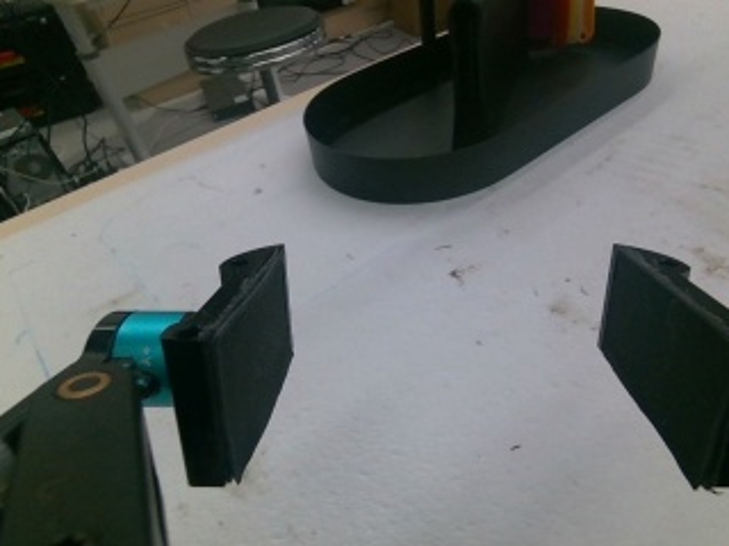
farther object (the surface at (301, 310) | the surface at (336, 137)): the surface at (336, 137)
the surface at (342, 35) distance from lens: 272cm
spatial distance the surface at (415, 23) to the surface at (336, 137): 243cm
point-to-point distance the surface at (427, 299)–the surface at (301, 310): 6cm
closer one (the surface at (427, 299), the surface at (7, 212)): the surface at (427, 299)
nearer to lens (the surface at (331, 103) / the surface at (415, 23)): the surface at (331, 103)
